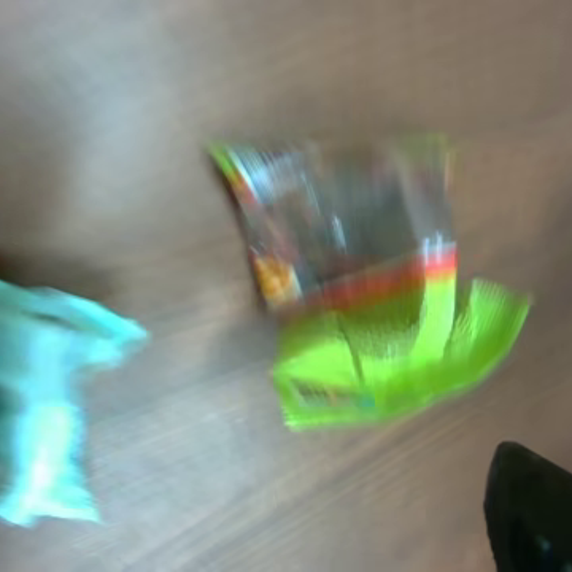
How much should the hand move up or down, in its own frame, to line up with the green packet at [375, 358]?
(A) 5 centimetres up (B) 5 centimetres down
(B) 5 centimetres down
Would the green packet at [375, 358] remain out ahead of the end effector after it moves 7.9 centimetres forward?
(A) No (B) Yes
(B) Yes
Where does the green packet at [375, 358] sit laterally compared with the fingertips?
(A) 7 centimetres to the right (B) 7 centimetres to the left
(A) 7 centimetres to the right
